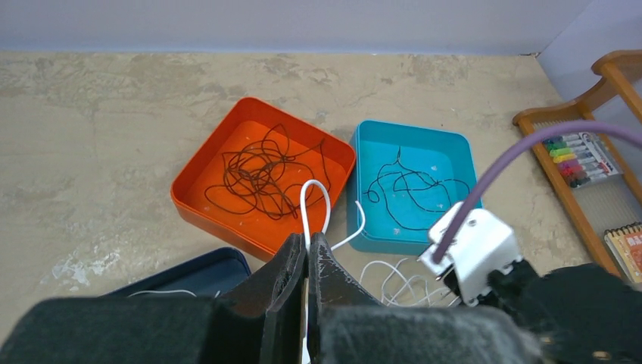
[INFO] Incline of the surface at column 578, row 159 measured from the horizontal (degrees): 1°
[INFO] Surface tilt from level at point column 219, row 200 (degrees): 3°
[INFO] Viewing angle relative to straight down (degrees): 29°
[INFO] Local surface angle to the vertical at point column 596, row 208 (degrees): 89°
